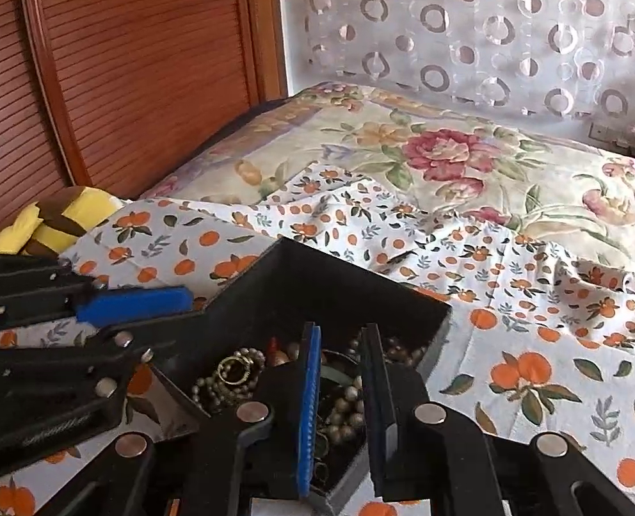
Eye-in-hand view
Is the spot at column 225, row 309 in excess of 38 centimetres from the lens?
No.
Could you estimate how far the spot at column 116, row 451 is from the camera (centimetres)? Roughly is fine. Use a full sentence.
The spot at column 116, row 451 lies at roughly 7 centimetres from the camera.
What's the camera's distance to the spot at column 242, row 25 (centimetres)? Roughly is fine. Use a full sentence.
The spot at column 242, row 25 has a depth from the camera of 111 centimetres.
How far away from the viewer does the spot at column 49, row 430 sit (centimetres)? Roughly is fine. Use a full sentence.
The distance between the camera and the spot at column 49, row 430 comes out to 9 centimetres.
